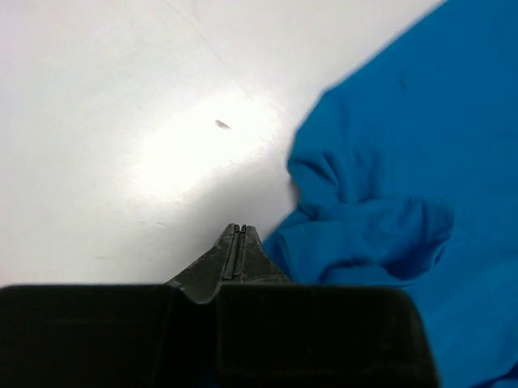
gripper to the blue cloth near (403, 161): go left or go right? right
Is the gripper going to be short of the blue cloth even after moving 4 cm in the direction it points? (Y/N) Y
